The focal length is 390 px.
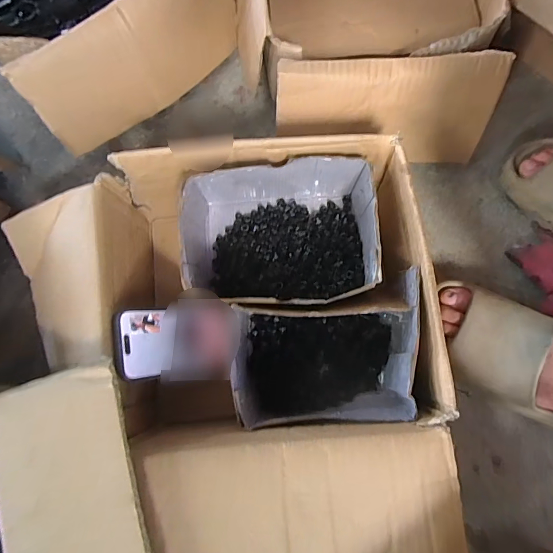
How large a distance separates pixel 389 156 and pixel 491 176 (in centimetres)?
21.4

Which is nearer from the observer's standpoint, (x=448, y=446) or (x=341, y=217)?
(x=448, y=446)

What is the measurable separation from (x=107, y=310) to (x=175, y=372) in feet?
0.30

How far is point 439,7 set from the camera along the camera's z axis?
50.3 cm

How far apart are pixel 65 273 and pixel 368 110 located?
384 millimetres

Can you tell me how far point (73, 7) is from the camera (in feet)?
1.58

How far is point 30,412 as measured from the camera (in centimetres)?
33.9

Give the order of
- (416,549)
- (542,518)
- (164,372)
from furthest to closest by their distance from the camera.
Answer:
(542,518)
(164,372)
(416,549)

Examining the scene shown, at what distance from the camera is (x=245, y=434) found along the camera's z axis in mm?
363

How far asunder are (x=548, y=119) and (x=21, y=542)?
776mm

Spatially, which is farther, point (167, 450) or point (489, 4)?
point (489, 4)

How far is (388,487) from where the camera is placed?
33.1 cm

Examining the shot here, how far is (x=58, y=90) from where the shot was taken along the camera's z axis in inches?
18.66

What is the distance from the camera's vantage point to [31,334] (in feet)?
1.66

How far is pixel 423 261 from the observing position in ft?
1.24

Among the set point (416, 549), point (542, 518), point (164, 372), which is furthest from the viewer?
point (542, 518)

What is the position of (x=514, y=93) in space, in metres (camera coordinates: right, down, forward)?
(0.353, -0.271, 0.574)

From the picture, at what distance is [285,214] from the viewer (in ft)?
1.65

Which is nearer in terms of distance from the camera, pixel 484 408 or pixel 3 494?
pixel 3 494

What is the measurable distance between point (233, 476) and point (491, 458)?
0.32 m

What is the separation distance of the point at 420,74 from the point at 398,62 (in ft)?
0.09

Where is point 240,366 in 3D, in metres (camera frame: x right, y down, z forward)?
(-0.039, 0.098, 0.421)

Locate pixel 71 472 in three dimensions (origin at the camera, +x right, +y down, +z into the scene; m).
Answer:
(-0.171, 0.164, 0.324)
